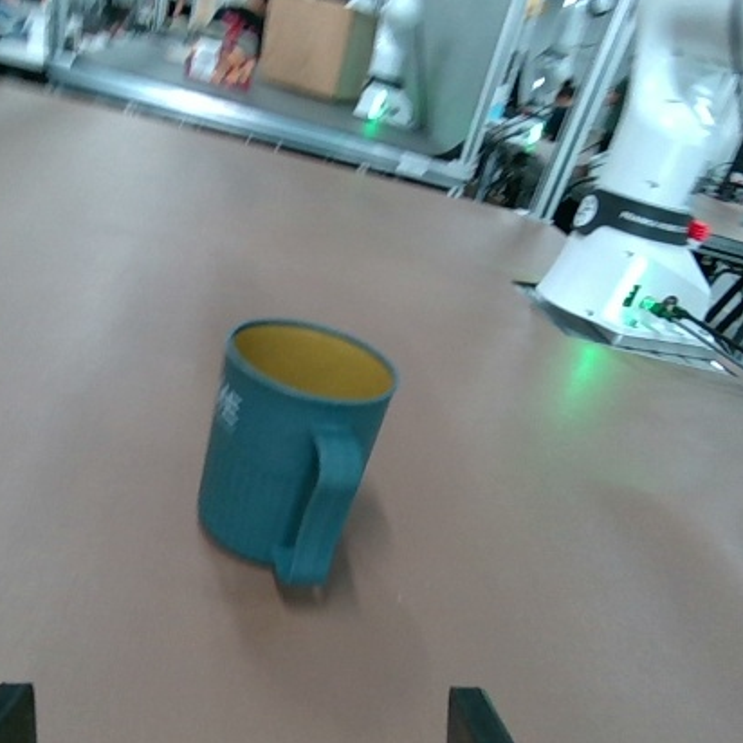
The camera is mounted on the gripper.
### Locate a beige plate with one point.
Not in the image.

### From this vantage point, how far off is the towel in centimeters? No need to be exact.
Not in frame.

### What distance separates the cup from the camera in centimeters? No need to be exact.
30 centimetres.

